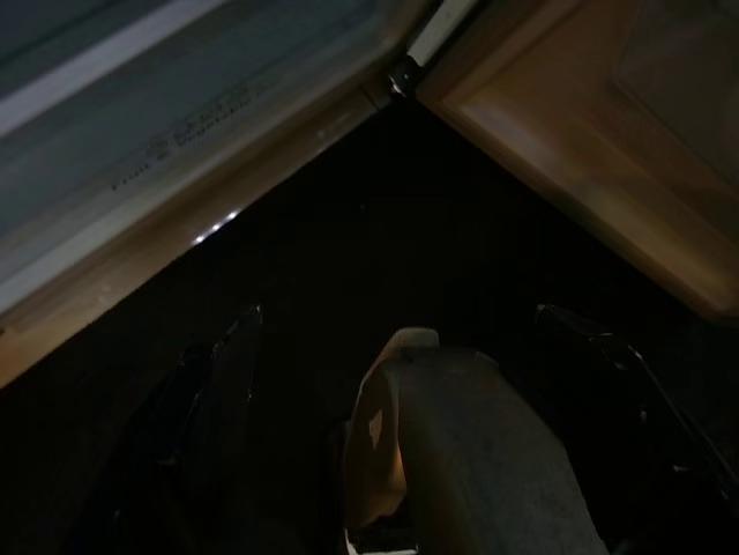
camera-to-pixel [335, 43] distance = 16.4 inches.
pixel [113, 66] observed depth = 7.9 inches.
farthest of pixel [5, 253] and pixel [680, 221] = Pixel [680, 221].
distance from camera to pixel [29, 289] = 14.2 inches.
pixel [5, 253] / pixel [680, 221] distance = 24.9 inches.
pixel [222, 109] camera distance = 13.6 inches.
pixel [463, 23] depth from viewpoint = 16.0 inches.
